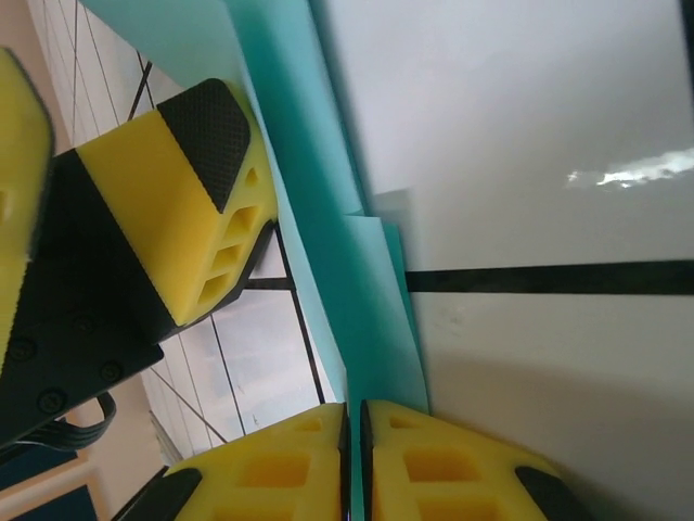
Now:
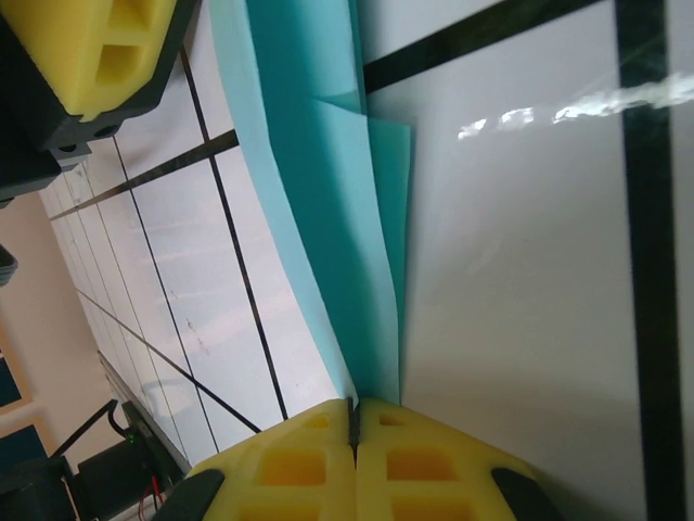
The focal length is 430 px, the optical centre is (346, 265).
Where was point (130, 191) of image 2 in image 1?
hidden
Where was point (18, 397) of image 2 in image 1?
[74, 457]
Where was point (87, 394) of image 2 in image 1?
[138, 455]
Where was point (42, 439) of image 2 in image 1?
[95, 504]
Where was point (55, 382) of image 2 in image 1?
[110, 443]
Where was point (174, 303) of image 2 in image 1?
[240, 397]
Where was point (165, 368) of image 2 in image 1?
hidden
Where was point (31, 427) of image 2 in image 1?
[85, 487]
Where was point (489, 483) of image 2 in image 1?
on the gripper
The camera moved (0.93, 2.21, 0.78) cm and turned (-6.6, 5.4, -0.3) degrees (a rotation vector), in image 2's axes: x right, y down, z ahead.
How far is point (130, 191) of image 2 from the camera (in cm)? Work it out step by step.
Match in image 1: hidden, so can't triangulate
Estimated depth ~ 19.6 cm
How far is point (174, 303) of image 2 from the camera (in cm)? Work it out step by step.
Match in image 1: (240, 397)
Lens distortion: small
With the camera's turn undone = (240, 397) rotated by (6.6, -5.4, 0.3) degrees = (199, 347)
Shift in y = 347 - 303 = 44 px
Pixels from centre = 347 - 265 = 82 px
Depth = (focal length * move down - pixels from centre * move ahead) / shift = (430 * 2.21 - 82 * 0.78) / 44 = (950.3 - 63.96) / 44 = 886.34 / 44 = 20.1 cm
